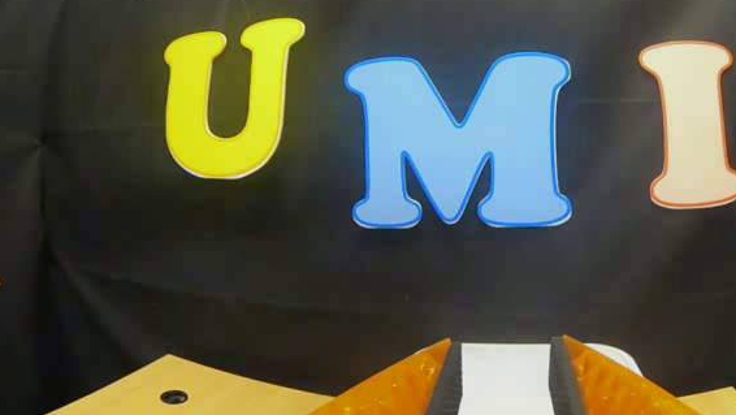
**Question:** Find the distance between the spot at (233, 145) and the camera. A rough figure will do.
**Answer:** 68 cm

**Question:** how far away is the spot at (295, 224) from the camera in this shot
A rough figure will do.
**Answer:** 68 cm

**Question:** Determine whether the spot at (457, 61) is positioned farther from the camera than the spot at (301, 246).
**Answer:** no

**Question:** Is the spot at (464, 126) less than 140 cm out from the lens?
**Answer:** yes

